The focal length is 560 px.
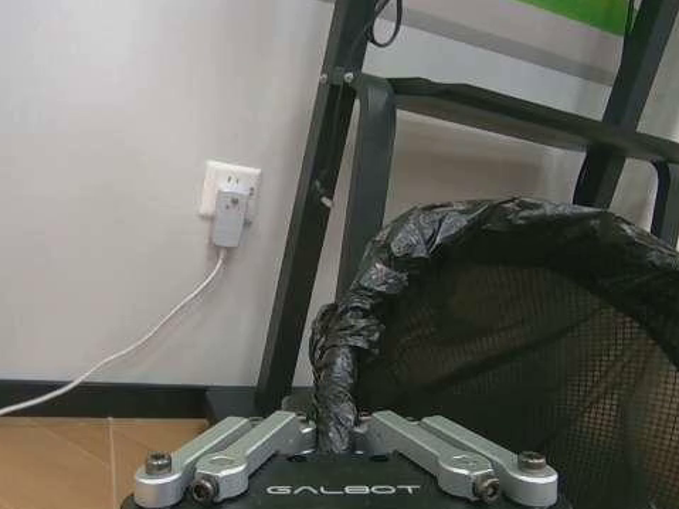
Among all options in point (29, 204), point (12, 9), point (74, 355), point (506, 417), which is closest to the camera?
point (506, 417)

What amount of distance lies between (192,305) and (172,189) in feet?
0.627

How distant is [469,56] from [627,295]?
77.3 cm

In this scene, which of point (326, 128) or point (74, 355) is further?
point (74, 355)

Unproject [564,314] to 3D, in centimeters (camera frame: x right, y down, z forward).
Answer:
(10.8, 2.9, 27.6)

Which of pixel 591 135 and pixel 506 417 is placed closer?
pixel 506 417

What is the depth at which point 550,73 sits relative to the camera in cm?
102.6

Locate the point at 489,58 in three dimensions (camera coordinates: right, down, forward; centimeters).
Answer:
(25.0, -32.8, 96.9)

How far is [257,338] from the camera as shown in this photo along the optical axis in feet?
3.101

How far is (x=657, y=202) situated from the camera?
889 mm

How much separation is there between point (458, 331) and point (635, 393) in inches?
3.35

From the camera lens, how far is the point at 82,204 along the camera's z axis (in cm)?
78.1

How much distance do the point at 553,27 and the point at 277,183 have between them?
1.816 ft

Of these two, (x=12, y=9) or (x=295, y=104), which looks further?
(x=295, y=104)

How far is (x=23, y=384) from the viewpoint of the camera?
810 millimetres

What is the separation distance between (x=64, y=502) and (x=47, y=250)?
1.144 ft

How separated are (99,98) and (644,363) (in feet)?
2.387

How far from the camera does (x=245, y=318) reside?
0.928 m

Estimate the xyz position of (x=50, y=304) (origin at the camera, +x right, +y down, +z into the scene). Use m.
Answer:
(-0.434, 0.074, 0.801)

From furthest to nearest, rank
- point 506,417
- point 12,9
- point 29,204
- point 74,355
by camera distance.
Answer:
point 74,355 > point 29,204 > point 12,9 > point 506,417

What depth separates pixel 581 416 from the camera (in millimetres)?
274

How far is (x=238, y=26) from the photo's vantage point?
0.798 meters

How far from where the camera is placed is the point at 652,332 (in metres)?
0.267
